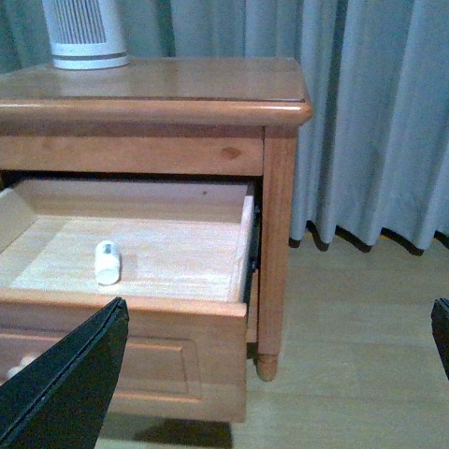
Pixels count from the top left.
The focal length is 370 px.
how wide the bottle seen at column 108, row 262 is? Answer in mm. Approximately 28 millimeters.
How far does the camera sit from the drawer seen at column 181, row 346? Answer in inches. Approximately 12.0 inches.
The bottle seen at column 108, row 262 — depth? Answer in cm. Approximately 40.1 centimeters.
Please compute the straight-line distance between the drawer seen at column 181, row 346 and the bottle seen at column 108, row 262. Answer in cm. Approximately 14.8 centimeters.
